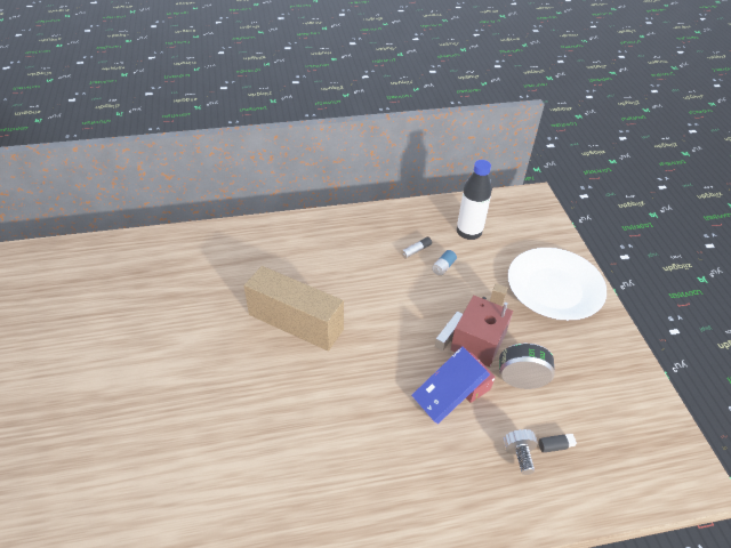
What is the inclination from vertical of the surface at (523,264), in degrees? 65 degrees.
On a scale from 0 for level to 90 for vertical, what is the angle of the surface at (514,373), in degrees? 90 degrees.
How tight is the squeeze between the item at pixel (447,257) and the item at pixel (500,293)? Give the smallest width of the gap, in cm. 10.0 cm.
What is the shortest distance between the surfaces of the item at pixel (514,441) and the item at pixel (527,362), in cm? 9.4 cm.
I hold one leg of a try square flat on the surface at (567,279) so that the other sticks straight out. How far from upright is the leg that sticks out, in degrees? 1 degree.
